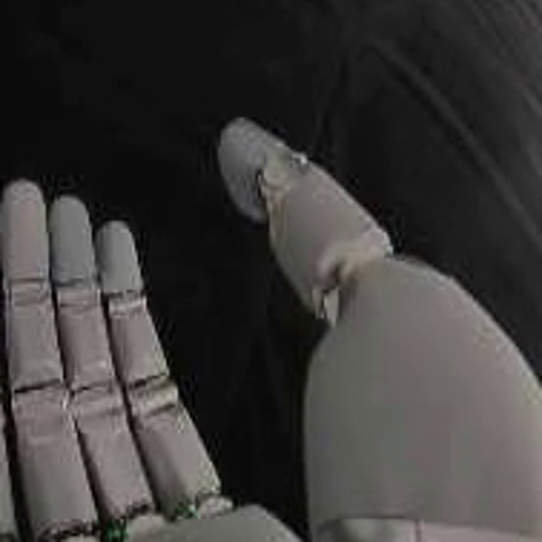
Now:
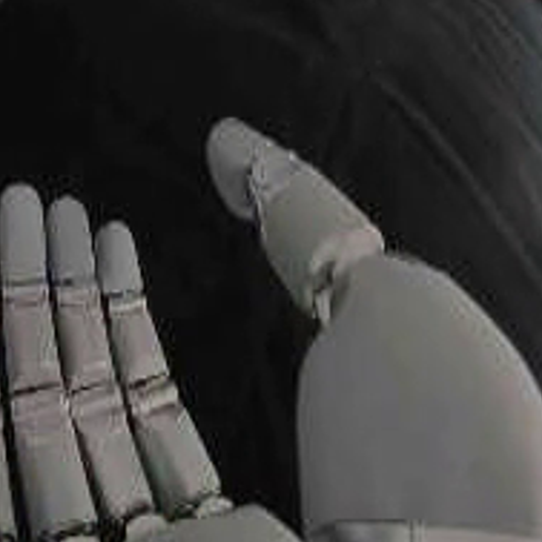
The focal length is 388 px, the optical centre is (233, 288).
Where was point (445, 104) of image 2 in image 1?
[446, 68]
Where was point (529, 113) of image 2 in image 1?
[530, 79]
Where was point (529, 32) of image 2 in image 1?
out of view
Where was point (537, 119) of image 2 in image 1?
[539, 85]
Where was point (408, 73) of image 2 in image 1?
[407, 36]
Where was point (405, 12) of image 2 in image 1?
out of view
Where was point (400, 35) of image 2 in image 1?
out of view
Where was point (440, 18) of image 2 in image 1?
out of view
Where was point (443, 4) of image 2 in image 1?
out of view
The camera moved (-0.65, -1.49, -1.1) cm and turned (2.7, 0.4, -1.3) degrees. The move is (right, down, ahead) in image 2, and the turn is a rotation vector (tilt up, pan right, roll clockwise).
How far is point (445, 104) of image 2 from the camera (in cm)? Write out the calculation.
Match in image 1: (446, 68)
Lens distortion: too large to triangulate
Estimated depth ≈ 93.0 cm
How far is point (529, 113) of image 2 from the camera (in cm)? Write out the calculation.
Match in image 1: (530, 79)
Lens distortion: too large to triangulate
Estimated depth ≈ 116.4 cm
